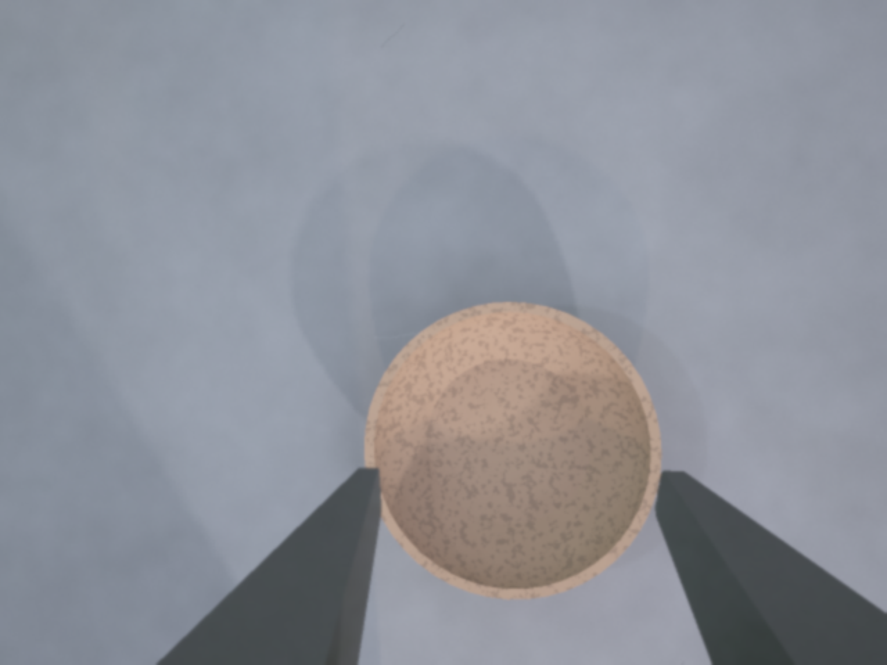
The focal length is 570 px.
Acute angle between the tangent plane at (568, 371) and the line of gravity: 56°
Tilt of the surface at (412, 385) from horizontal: 46°
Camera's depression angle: 84°
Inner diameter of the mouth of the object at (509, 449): 4 in
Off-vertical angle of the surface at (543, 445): 90°
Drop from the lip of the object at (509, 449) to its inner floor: 1 in
